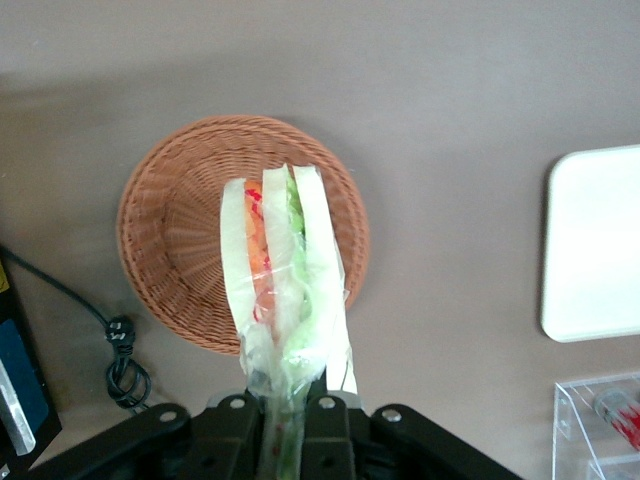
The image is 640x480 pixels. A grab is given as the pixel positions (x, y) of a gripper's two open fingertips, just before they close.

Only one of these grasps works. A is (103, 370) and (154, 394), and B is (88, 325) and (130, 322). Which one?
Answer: A

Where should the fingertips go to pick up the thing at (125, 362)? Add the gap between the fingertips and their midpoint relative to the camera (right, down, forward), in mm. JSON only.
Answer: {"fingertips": [[102, 361], [142, 356]], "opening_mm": 58, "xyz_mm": [-286, 162, 549]}

